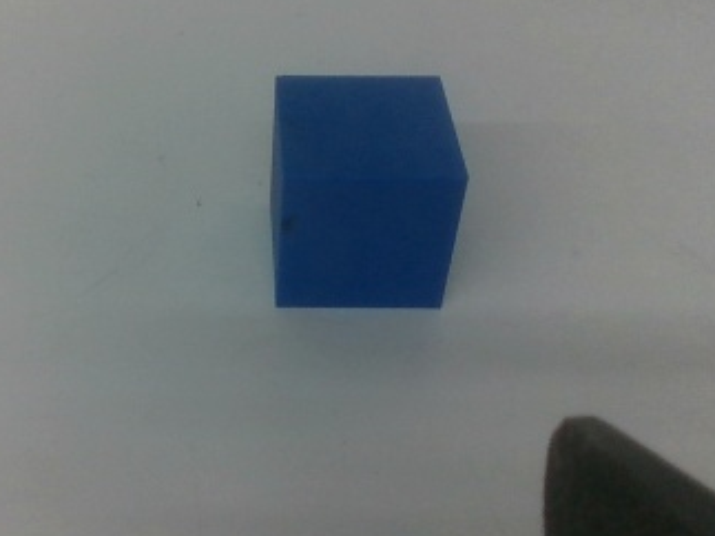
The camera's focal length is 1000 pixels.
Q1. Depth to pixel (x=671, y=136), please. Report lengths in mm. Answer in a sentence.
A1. The estimated depth of pixel (x=671, y=136) from the camera is 363 millimeters.

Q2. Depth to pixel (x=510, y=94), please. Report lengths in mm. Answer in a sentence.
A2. The estimated depth of pixel (x=510, y=94) from the camera is 379 millimeters.

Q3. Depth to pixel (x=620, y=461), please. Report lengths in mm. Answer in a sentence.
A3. The estimated depth of pixel (x=620, y=461) from the camera is 106 millimeters.

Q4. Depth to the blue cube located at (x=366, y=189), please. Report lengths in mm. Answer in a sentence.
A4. The estimated depth of the blue cube located at (x=366, y=189) from the camera is 259 millimeters.

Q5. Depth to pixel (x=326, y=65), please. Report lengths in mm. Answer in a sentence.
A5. The estimated depth of pixel (x=326, y=65) from the camera is 388 millimeters.

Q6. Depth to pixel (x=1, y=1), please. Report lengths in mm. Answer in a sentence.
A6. The estimated depth of pixel (x=1, y=1) from the camera is 411 millimeters.

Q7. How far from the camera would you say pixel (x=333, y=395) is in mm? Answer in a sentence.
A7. Pixel (x=333, y=395) lies at roughly 269 millimeters from the camera.

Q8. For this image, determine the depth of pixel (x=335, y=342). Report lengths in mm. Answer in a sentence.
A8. Pixel (x=335, y=342) lies at roughly 284 millimeters from the camera.

